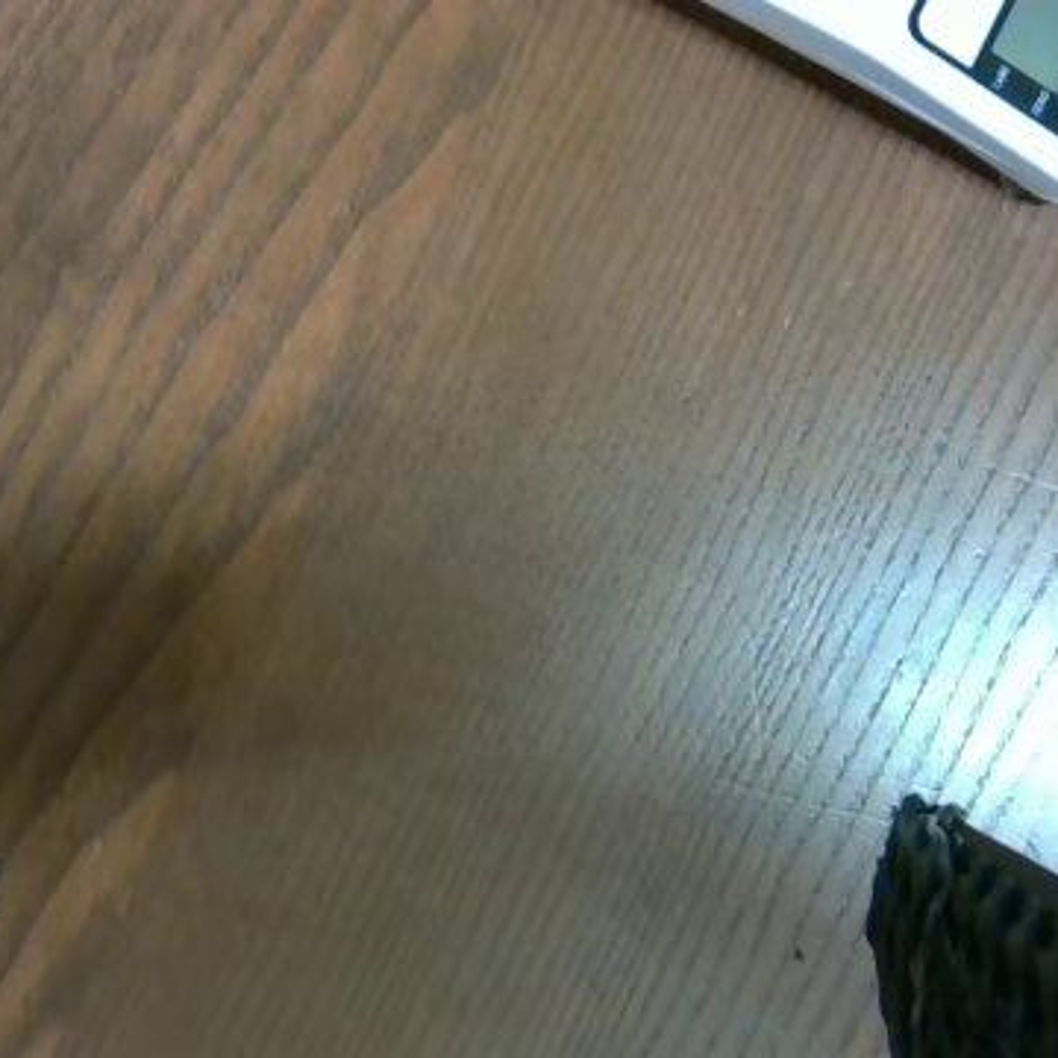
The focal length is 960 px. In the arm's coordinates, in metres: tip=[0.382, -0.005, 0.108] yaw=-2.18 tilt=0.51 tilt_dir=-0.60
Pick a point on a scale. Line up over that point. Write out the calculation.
Scale: pixel (1041, 77)
Going straight down, the gripper lands at: (434, 710)
Error right in the picture ≈ 0.128 m
Error up in the picture ≈ 0.137 m
Picture right, in the arm's axes = (cos(yaw), sin(yaw)) = (cos(-2.18), sin(-2.18)) = (-0.572, -0.820)
Picture up, in the arm's axes = (-sin(yaw), cos(yaw)) = (0.820, -0.572)
Move = error right · picture right + error up · picture up = 0.128 · (-0.572, -0.820) + 0.137 · (0.820, -0.572) = (0.039, -0.183) m
New position = tip + move = (0.382, -0.005) + (0.039, -0.183) = (0.421, -0.188) m
Length of the move = √(0.039² + (-0.183)²) = 0.187 m
Already lined up (within 0.02 m)? 0.187 ≥ 0.02, so no
